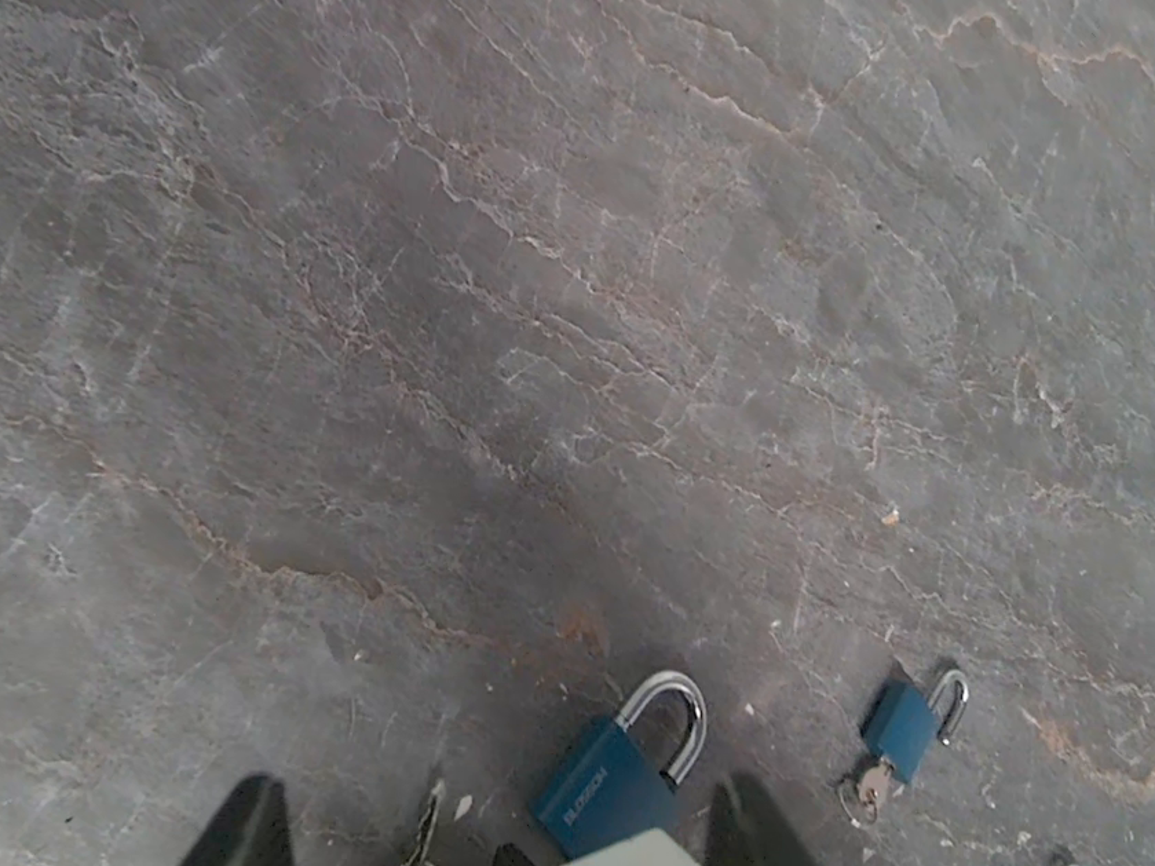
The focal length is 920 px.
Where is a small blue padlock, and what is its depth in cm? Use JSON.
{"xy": [606, 797], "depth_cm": 27.0}
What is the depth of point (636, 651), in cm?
29.6
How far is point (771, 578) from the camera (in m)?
0.322
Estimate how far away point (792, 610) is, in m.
0.325
